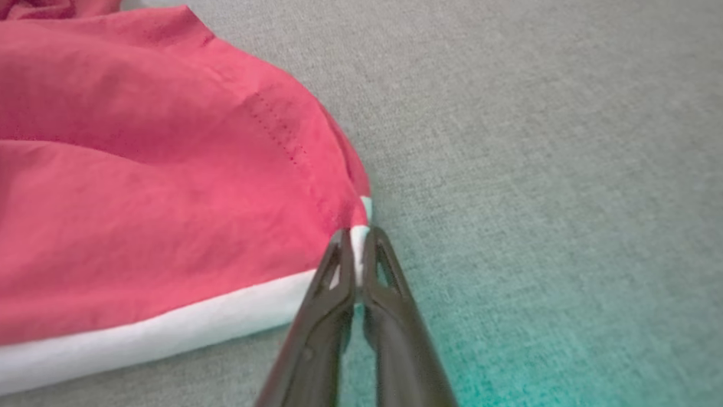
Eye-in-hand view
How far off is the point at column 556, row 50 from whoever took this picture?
Estimated at 157 millimetres.
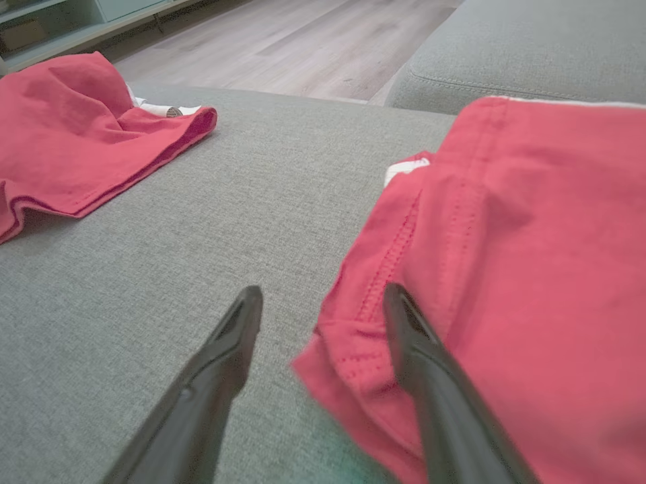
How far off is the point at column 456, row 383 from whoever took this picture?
Estimated at 69 millimetres.
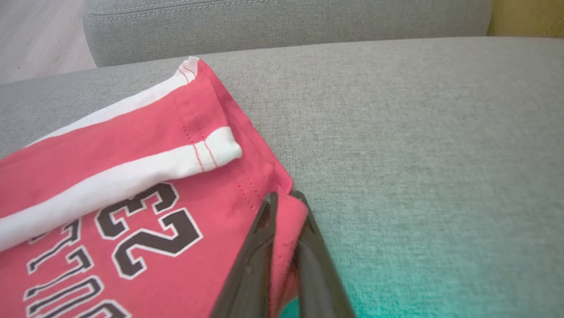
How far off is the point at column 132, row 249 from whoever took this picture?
Estimated at 83 millimetres.
